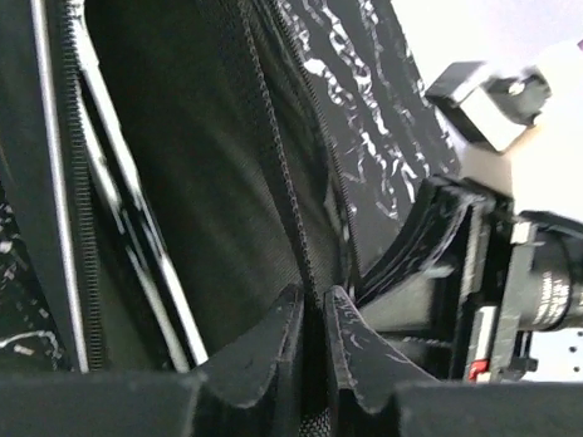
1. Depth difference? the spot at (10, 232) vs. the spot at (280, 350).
0.213 m
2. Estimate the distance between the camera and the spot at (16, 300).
0.309 m
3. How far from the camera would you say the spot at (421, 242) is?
0.241 m
